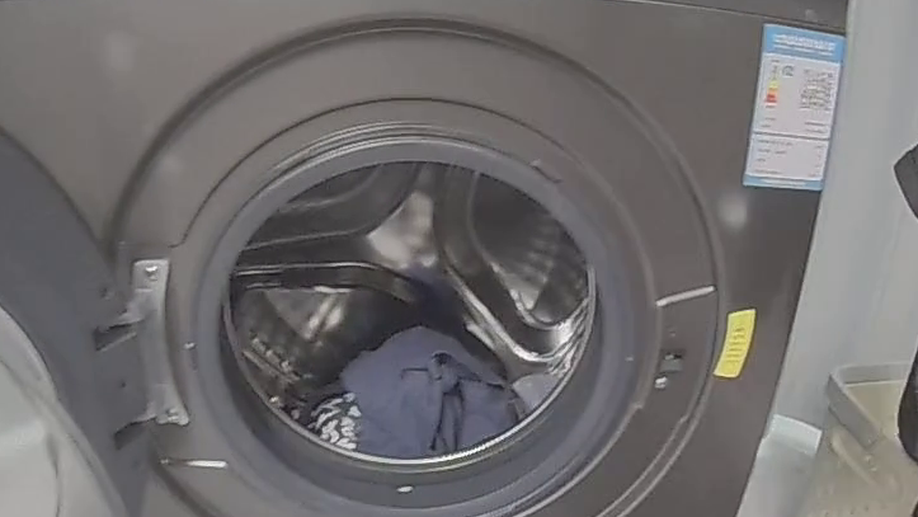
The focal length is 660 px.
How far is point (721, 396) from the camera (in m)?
0.480
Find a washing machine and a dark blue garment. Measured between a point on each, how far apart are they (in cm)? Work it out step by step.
Washing machine: pixel (92, 308), depth ~ 38.5 cm
Dark blue garment: pixel (422, 389), depth ~ 63.8 cm
Difference across the image ~ 23.2 cm
Depth difference = 63.8 - 38.5 = 25.3 cm
Total distance = sqrt(difference across the image**2 + depth difference**2) = sqrt(23.2**2 + 25.3**2) = 34.3 cm
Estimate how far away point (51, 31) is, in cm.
38.3
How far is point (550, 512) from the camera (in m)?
0.518
